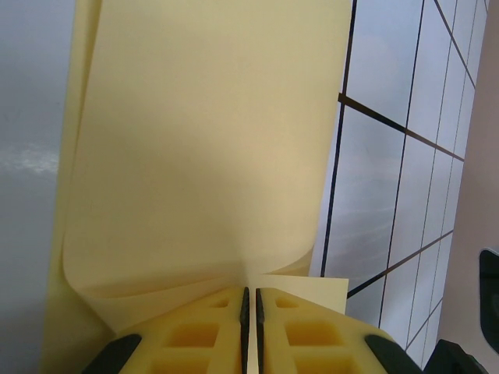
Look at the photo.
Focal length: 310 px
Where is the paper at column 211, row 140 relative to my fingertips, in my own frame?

11 mm to the left, 47 mm up and 12 mm forward

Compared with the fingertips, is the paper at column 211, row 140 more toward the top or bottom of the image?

top

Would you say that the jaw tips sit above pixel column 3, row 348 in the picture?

yes

